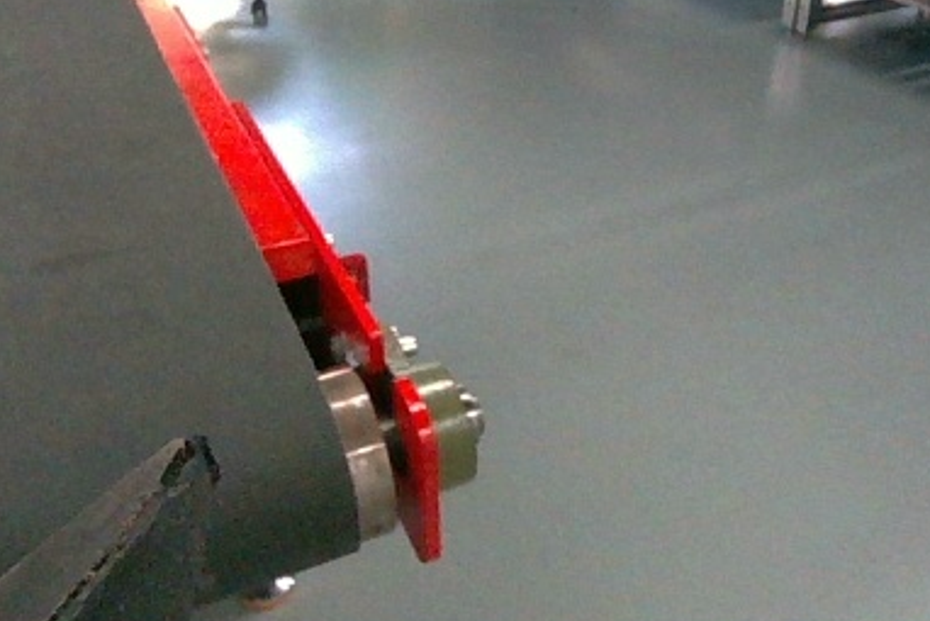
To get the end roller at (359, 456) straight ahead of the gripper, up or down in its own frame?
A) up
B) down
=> B)
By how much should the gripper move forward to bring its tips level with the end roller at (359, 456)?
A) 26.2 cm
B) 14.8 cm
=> A)
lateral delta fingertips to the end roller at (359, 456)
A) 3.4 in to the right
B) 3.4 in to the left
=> B)
